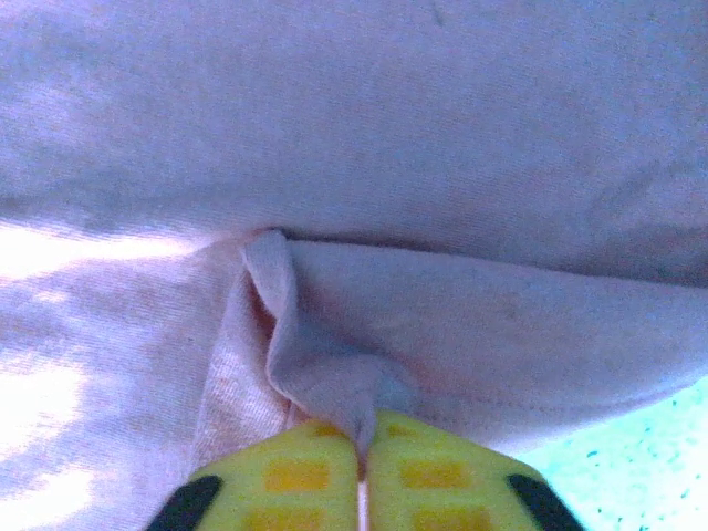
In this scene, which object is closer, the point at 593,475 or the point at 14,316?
the point at 14,316

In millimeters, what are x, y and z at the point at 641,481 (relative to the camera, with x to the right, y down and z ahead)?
(84, 63, 127)

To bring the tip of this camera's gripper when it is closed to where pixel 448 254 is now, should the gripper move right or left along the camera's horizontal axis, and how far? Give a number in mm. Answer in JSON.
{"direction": "right", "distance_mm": 20}

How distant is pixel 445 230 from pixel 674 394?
8.4 centimetres

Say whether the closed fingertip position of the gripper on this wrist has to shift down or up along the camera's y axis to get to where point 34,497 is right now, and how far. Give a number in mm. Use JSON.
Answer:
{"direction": "down", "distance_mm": 21}

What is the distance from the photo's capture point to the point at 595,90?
0.324 ft

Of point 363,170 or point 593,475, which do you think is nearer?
point 363,170

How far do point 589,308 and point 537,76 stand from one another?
0.054 metres

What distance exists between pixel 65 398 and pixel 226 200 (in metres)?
0.060

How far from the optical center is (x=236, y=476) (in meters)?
0.064

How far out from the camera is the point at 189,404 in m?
0.104

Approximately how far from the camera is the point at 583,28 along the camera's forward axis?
0.312ft

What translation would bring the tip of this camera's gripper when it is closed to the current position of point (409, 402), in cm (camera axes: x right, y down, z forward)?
(1.1, -0.4, 0.8)

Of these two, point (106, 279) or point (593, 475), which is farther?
point (593, 475)

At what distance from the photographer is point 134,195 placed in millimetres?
92

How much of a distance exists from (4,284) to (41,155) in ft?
0.097

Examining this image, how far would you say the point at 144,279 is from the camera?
0.097 metres

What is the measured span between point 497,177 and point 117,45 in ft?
0.279

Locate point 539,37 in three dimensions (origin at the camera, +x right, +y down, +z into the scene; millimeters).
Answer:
(40, -51, 94)

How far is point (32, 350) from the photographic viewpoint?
0.317 ft

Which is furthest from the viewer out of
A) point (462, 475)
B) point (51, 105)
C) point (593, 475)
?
point (593, 475)

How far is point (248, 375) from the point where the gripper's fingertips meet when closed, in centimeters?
2.8

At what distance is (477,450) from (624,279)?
64 millimetres

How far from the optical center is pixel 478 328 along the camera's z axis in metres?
0.100

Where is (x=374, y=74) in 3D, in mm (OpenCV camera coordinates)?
(4, -42, 92)

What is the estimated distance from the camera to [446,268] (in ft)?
0.320

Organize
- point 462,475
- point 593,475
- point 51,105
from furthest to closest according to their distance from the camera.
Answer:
1. point 593,475
2. point 51,105
3. point 462,475
